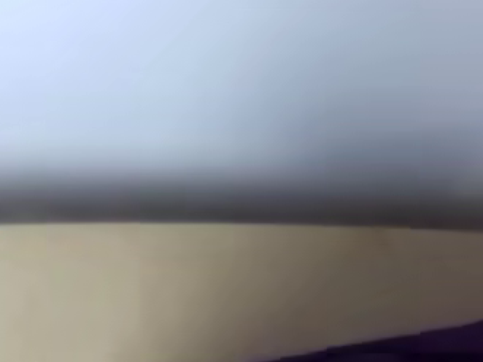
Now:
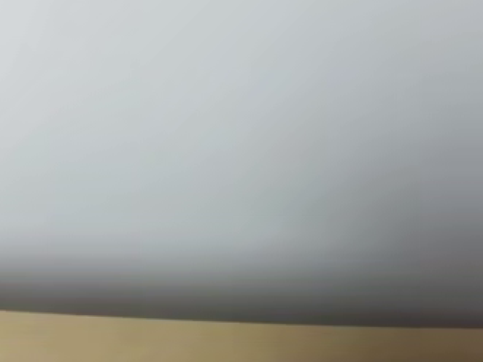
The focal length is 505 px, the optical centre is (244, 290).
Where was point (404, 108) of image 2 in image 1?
[196, 47]
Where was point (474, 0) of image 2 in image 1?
out of view
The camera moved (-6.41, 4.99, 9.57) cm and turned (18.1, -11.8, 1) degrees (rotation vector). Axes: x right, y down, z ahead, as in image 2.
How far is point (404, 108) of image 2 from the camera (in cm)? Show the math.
In image 1: (196, 47)
Lens distortion: too large to triangulate
Estimated depth ≈ 29.8 cm
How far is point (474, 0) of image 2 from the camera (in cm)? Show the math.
In image 1: out of view, so can't triangulate
Estimated depth ≈ 25.0 cm
